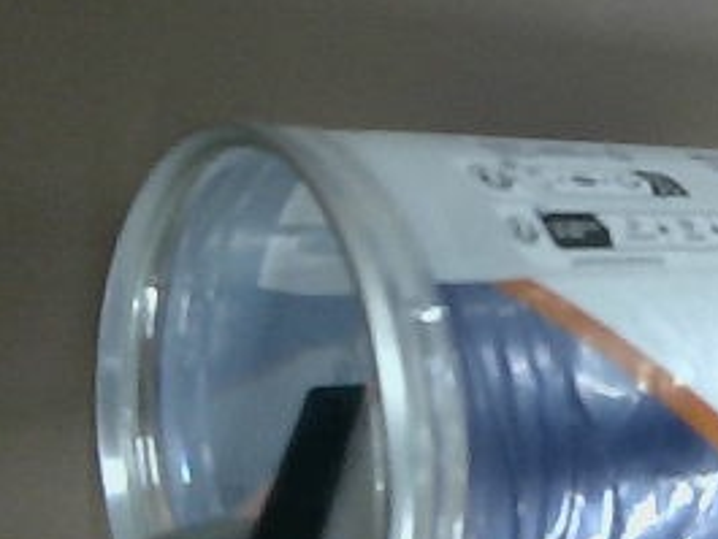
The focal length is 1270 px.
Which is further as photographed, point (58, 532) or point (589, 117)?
point (589, 117)

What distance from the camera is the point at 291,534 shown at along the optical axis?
12.3cm

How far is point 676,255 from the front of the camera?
0.520 feet

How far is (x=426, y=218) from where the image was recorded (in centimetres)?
14.2

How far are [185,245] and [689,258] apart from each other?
0.237ft

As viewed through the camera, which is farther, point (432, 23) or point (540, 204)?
point (432, 23)

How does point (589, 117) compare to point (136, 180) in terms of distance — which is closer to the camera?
point (136, 180)

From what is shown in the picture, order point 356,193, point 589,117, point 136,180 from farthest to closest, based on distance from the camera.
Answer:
point 589,117 → point 136,180 → point 356,193

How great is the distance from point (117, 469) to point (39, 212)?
4.2 cm

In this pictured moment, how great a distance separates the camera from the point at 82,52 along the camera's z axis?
0.18 meters

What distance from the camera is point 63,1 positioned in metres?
0.17

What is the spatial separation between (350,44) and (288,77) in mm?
11

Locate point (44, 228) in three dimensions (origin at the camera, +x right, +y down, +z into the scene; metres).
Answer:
(-0.043, -0.006, 0.185)

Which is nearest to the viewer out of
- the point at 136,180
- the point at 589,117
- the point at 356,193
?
the point at 356,193

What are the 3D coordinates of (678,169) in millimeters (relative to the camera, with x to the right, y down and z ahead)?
(45, -14, 175)

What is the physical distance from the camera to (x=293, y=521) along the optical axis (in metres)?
0.12

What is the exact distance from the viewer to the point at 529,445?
0.14 metres

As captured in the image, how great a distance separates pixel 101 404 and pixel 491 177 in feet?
0.25

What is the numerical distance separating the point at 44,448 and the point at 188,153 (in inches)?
1.94

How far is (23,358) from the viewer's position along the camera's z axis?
191mm

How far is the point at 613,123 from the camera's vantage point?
9.12 inches

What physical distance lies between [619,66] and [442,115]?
0.04 metres

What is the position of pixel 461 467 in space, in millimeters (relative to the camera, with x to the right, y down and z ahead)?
(11, 20, 134)
